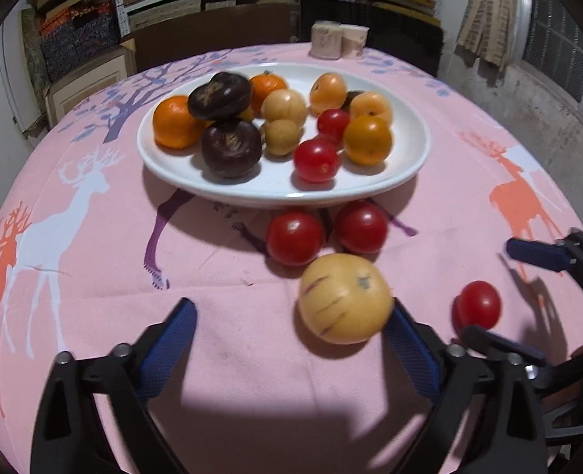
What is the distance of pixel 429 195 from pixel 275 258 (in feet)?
0.455

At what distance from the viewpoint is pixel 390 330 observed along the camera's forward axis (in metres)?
0.103

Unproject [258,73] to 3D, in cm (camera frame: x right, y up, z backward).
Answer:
(-4.1, 20.9, -25.2)

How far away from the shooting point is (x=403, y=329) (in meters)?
0.089

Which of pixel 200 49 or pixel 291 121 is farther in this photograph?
pixel 200 49

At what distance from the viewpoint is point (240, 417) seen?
0.277 ft

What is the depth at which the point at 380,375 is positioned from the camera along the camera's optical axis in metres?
0.096

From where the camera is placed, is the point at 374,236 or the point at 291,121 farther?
the point at 291,121

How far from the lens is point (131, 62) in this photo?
751 mm

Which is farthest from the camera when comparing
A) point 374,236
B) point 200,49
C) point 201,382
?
point 200,49

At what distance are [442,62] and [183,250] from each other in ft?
6.378

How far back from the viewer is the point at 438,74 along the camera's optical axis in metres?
1.202

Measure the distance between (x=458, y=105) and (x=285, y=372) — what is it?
1.534 ft

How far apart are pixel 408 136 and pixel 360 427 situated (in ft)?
0.705

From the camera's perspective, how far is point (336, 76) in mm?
190

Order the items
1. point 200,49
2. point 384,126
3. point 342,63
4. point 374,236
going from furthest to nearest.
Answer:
1. point 200,49
2. point 342,63
3. point 384,126
4. point 374,236

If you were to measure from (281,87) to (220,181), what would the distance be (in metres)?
0.117

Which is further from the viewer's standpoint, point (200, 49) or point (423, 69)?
point (423, 69)

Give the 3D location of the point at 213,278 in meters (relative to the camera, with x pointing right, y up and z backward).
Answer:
(-0.043, -0.023, -0.126)

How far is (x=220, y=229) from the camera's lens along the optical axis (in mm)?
145

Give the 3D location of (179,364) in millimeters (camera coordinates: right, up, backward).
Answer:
(-55, -63, -97)

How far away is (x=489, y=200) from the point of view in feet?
0.564

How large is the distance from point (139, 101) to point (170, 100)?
0.219 metres
